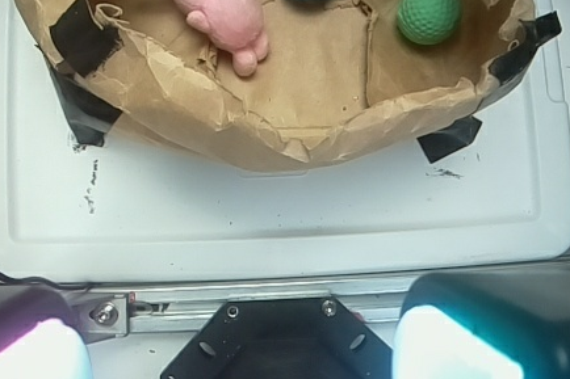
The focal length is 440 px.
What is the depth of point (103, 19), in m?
0.176
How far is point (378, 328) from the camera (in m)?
0.275
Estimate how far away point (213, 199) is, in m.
0.291
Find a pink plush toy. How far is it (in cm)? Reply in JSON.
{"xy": [221, 8], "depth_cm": 26.1}
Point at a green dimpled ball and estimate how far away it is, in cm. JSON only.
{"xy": [431, 5], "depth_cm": 26.2}
